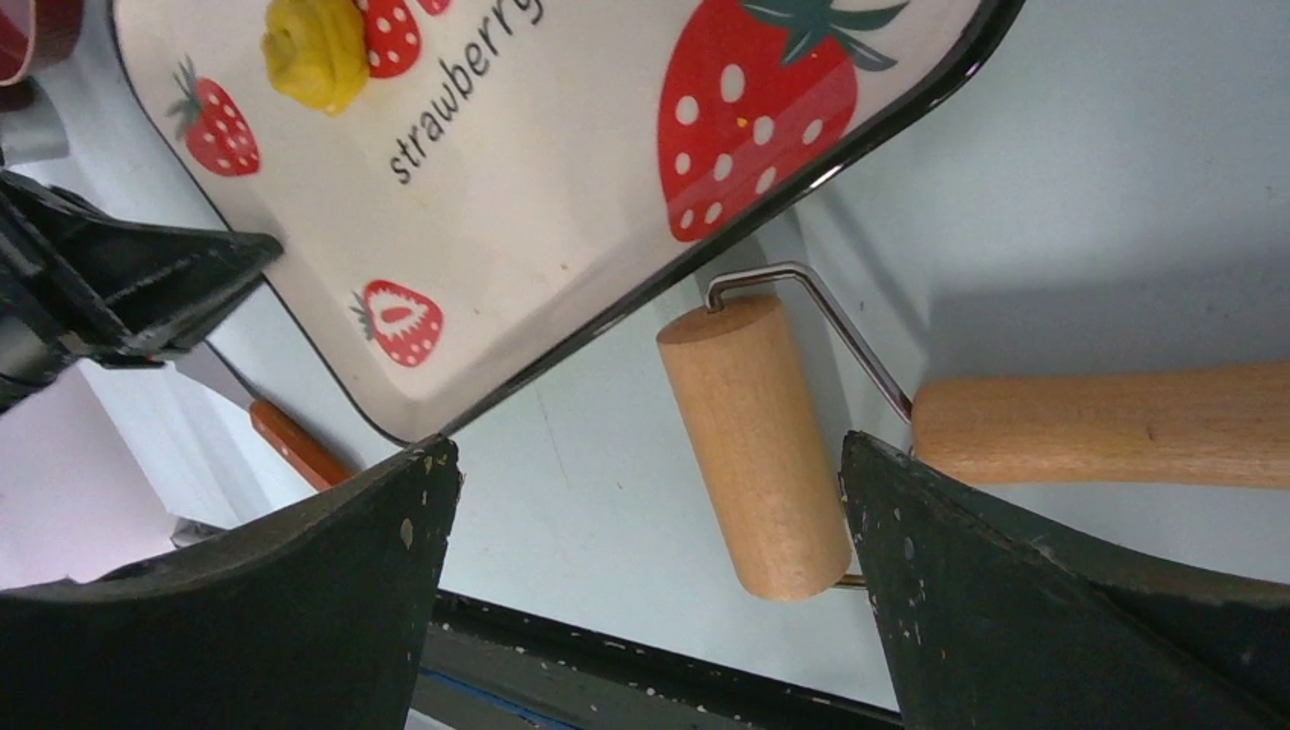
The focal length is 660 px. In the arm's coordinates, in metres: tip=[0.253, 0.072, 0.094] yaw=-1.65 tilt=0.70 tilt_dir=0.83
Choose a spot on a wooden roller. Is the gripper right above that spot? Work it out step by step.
Wooden roller: pixel (727, 350)
Going straight down, the gripper lands at: (753, 354)
Error right in the picture ≈ -0.006 m
Error up in the picture ≈ 0.002 m
Picture right, in the arm's axes = (cos(yaw), sin(yaw)) = (cos(-1.65), sin(-1.65)) = (-0.079, -0.997)
Picture up, in the arm's axes = (-sin(yaw), cos(yaw)) = (0.997, -0.079)
Move = error right · picture right + error up · picture up = -0.006 · (-0.079, -0.997) + 0.002 · (0.997, -0.079) = (0.002, 0.006) m
New position = tip + move = (0.253, 0.072) + (0.002, 0.006) = (0.255, 0.078) m
Length of the move = √(0.002² + 0.006²) = 0.006 m
Lined up (within 0.02 m)? 0.006 < 0.02, so yes
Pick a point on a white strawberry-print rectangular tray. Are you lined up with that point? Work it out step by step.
White strawberry-print rectangular tray: pixel (571, 140)
Going straight down, the gripper lands at: (753, 354)
Error right in the picture ≈ -0.082 m
Error up in the picture ≈ 0.051 m
Picture right, in the arm's axes = (cos(yaw), sin(yaw)) = (cos(-1.65), sin(-1.65)) = (-0.079, -0.997)
Picture up, in the arm's axes = (-sin(yaw), cos(yaw)) = (0.997, -0.079)
Move = error right · picture right + error up · picture up = -0.082 · (-0.079, -0.997) + 0.051 · (0.997, -0.079) = (0.057, 0.078) m
New position = tip + move = (0.253, 0.072) + (0.057, 0.078) = (0.310, 0.150) m
Length of the move = √(0.057² + 0.078²) = 0.097 m
Lined up (within 0.02 m)? 0.097 ≥ 0.02, so no
